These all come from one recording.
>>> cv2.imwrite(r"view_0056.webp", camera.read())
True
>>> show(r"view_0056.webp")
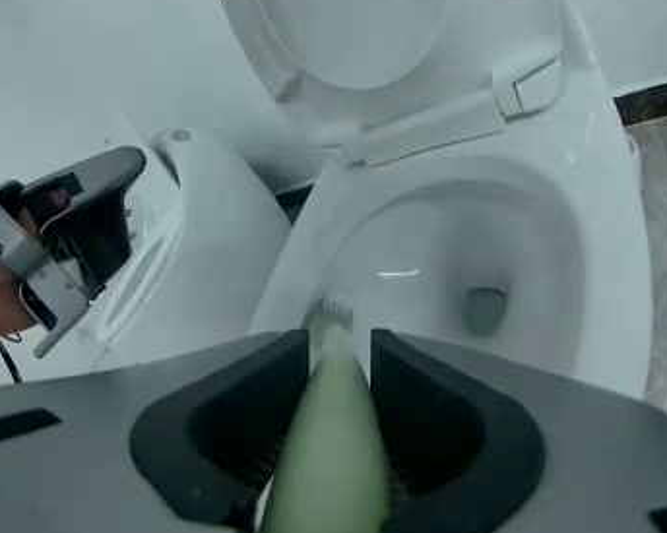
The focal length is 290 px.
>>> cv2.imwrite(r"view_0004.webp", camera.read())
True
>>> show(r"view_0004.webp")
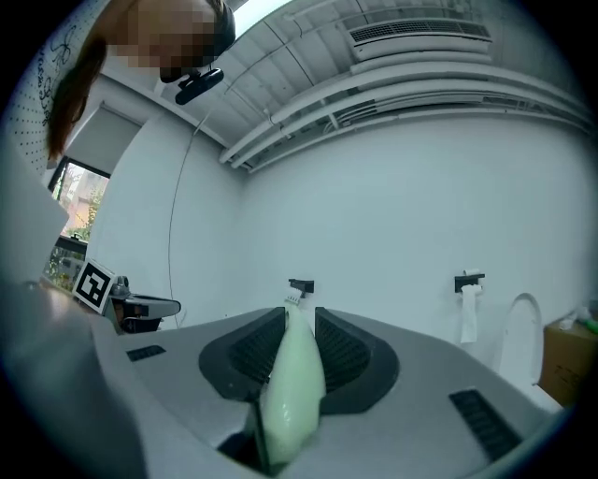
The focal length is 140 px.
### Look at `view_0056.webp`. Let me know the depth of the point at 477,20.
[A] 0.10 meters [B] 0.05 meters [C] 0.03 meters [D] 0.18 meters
D

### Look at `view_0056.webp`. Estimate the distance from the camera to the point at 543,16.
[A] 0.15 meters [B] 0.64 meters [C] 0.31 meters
A

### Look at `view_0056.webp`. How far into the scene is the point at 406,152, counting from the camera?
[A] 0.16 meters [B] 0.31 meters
B

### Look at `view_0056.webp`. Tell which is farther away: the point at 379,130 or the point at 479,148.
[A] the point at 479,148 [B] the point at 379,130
B

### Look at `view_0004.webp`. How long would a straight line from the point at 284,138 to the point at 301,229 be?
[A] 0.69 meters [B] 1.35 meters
B

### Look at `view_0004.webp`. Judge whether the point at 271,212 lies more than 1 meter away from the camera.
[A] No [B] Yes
B

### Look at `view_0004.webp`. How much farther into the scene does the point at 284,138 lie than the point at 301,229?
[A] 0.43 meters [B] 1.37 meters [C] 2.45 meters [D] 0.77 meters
A

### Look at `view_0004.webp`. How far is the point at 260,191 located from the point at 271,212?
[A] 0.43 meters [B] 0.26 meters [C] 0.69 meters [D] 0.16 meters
A

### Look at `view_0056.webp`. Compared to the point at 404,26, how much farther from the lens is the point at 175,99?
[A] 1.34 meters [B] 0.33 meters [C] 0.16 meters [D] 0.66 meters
D

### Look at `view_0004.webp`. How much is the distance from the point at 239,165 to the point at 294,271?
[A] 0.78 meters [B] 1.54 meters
B

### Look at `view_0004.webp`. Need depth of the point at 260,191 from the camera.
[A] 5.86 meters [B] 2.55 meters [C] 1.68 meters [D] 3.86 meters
C

